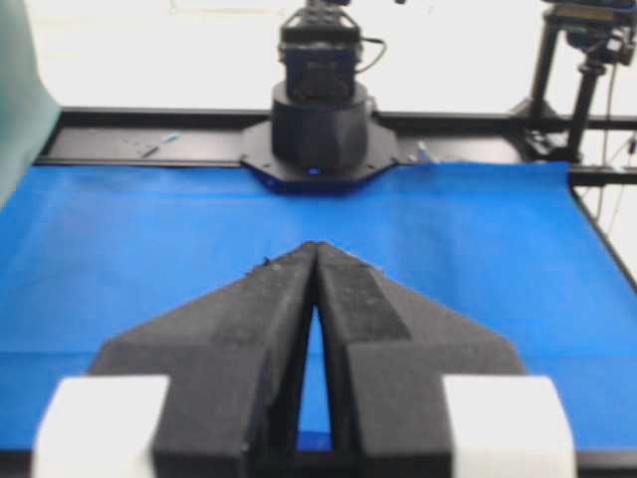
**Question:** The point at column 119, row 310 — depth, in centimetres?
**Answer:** about 12.1 cm

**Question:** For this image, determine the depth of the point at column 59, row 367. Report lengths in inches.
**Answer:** about 3.9 in

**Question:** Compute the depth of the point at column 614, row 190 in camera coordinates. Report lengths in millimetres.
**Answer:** about 766 mm

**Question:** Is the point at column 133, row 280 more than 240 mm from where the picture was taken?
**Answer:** no

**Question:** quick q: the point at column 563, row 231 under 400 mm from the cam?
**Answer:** no

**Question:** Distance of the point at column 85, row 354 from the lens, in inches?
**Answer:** about 4.2 in

